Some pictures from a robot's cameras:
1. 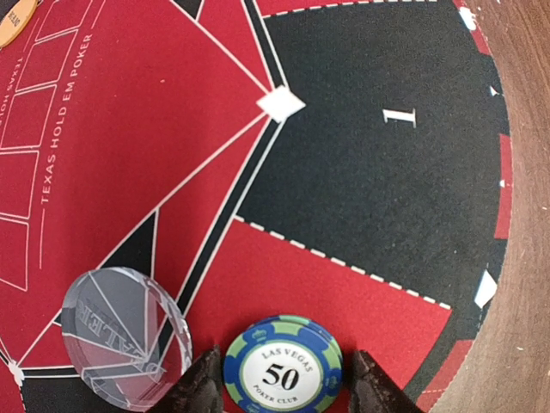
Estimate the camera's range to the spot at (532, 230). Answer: approx. 9.4 cm
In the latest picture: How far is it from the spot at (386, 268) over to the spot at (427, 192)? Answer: approx. 3.2 cm
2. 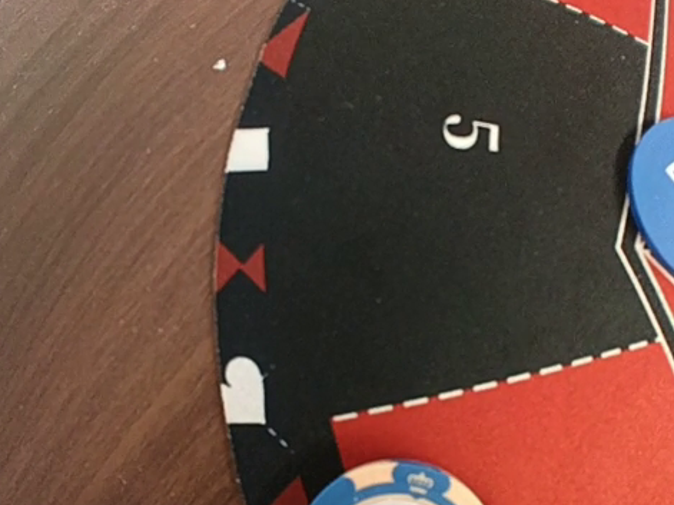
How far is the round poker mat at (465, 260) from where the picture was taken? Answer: approx. 10.4 cm
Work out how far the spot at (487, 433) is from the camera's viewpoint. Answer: approx. 9.3 cm
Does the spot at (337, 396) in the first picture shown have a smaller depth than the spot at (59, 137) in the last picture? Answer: yes
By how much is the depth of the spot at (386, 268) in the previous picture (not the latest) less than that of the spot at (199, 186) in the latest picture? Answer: 2.3 cm
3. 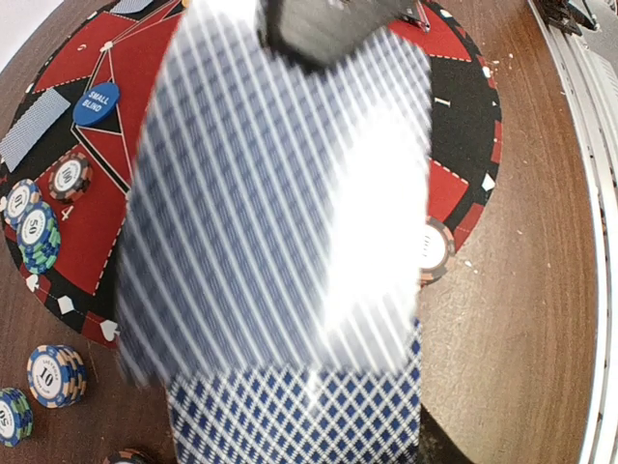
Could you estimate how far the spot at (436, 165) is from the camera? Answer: approx. 21.0 cm
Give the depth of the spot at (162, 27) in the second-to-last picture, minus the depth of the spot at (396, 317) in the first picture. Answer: 4.3 cm
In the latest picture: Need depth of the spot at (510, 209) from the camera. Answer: approx. 20.4 cm
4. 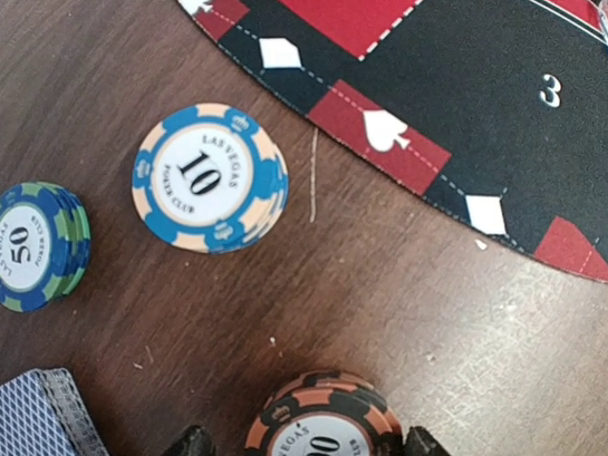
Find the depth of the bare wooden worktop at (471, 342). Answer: approx. 10.7 cm
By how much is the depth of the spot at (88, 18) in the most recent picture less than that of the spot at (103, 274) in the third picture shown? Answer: 5.8 cm
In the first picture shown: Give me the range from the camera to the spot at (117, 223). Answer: approx. 10.3 cm
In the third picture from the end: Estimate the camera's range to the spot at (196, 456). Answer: approx. 10.1 cm
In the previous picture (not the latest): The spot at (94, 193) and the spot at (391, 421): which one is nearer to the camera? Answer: the spot at (391, 421)
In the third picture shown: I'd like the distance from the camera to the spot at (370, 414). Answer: approx. 6.1 cm
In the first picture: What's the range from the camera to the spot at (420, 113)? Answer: approx. 9.9 cm
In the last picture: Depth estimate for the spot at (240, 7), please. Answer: approx. 11.7 cm
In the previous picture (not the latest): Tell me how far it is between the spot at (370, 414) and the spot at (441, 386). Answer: approx. 13.2 cm
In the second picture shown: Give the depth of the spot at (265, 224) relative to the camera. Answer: approx. 11.2 cm
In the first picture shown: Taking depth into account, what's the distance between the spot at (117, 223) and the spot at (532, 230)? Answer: approx. 17.6 cm
